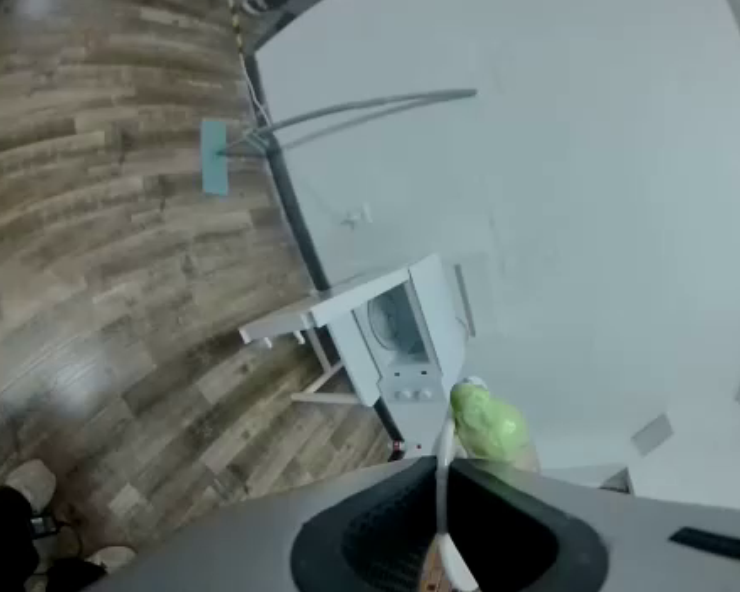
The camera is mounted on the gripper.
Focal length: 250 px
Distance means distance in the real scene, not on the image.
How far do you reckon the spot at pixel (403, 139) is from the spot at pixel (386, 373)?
834 mm

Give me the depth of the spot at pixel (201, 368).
801 mm

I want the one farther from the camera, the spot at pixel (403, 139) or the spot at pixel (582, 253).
The spot at pixel (403, 139)

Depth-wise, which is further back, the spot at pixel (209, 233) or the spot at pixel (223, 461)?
The spot at pixel (209, 233)

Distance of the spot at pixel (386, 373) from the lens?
837 mm

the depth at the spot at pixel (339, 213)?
1094 mm

